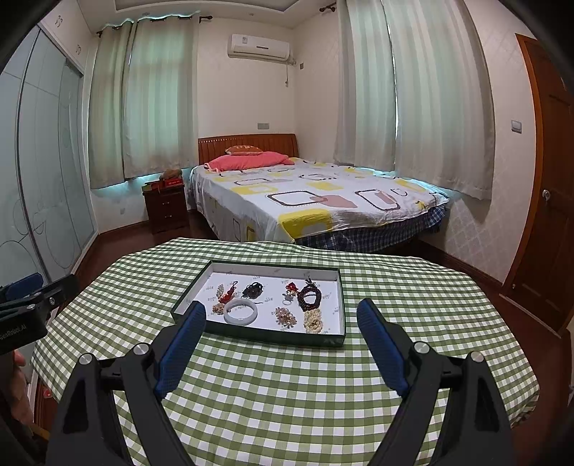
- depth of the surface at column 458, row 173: 1.135 m
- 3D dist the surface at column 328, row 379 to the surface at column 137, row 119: 2.708 m
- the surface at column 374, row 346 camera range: 0.090 m
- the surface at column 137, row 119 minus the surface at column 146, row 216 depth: -0.572 m
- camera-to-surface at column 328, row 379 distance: 0.290 m
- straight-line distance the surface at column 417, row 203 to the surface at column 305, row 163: 1.546 m
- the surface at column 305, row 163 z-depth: 2.432 m
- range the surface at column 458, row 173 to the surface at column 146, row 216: 3.155 m
